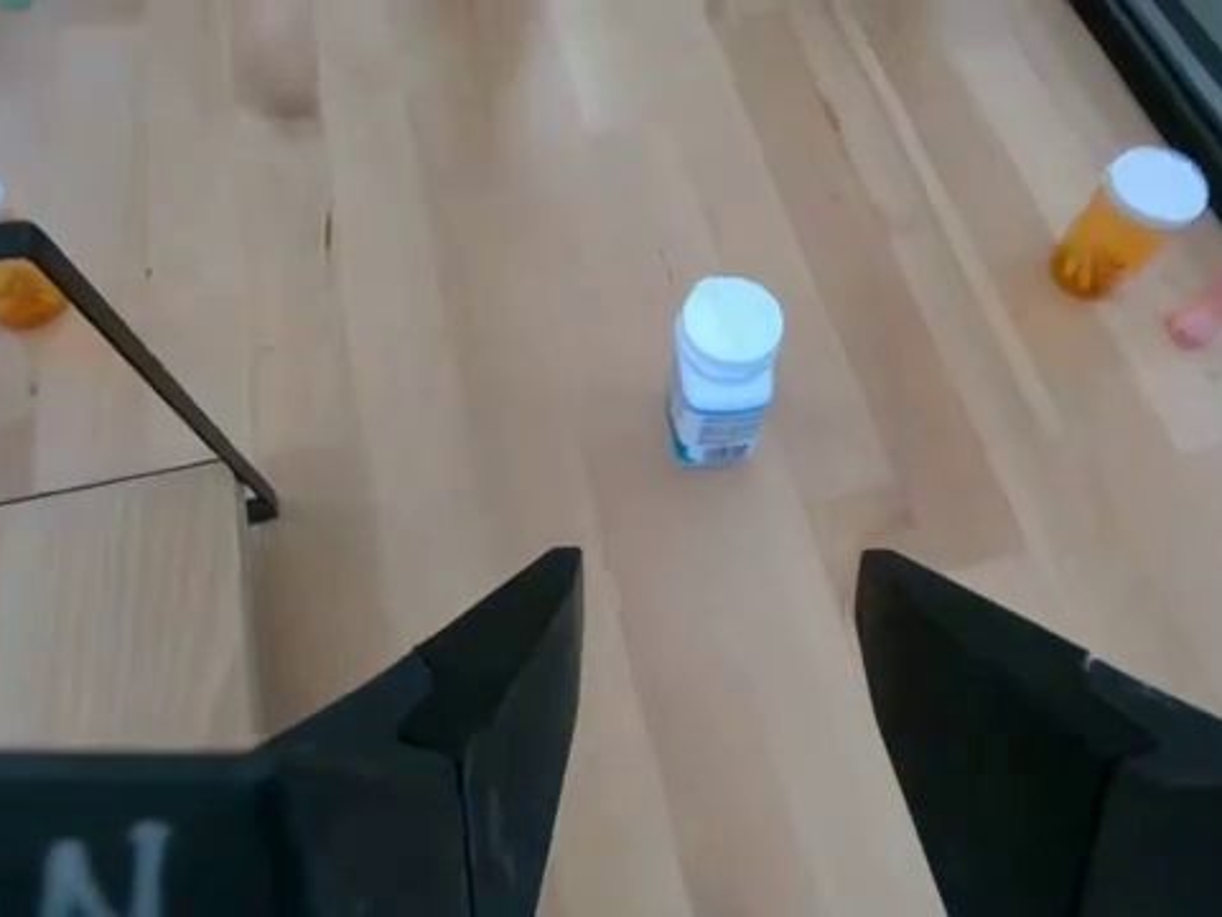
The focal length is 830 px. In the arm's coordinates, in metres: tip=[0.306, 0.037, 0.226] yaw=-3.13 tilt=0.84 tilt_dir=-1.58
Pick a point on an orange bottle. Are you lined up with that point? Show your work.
Orange bottle: at (1146, 202)
Where the gripper would land if lowered straight down: (651, 788)
Gap right in the picture ≈ 0.225 m
Gap up in the picture ≈ 0.245 m
Picture right, in the arm's axes = (cos(yaw), sin(yaw)) = (cos(-3.13), sin(-3.13)) = (-1.000, -0.012)
Picture up, in the arm's axes = (-sin(yaw), cos(yaw)) = (0.012, -1.000)
Move = gap right × picture right + gap up × picture up = 0.225 × (-1.000, -0.012) + 0.245 × (0.012, -1.000) = (-0.222, -0.248) m
Target = tip + move = (0.306, 0.037) + (-0.222, -0.248) = (0.084, -0.211) m
Distance to move = √((-0.222)² + (-0.248)²) = 0.333 m
Lined up (within 0.02 m)? 0.333 ≥ 0.02, so no
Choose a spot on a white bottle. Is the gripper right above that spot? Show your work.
White bottle: at (729, 322)
Where the gripper would land if lowered straight down: (651, 788)
Gap right in the picture ≈ 0.026 m
Gap up in the picture ≈ 0.159 m
Picture right, in the arm's axes = (cos(yaw), sin(yaw)) = (cos(-3.13), sin(-3.13)) = (-1.000, -0.012)
Picture up, in the arm's axes = (-sin(yaw), cos(yaw)) = (0.012, -1.000)
Move = gap right × picture right + gap up × picture up = 0.026 × (-1.000, -0.012) + 0.159 × (0.012, -1.000) = (-0.024, -0.159) m
Target = tip + move = (0.306, 0.037) + (-0.024, -0.159) = (0.282, -0.122) m
Distance to move = √((-0.024)² + (-0.159)²) = 0.161 m
Lined up (within 0.02 m)? 0.161 ≥ 0.02, so no
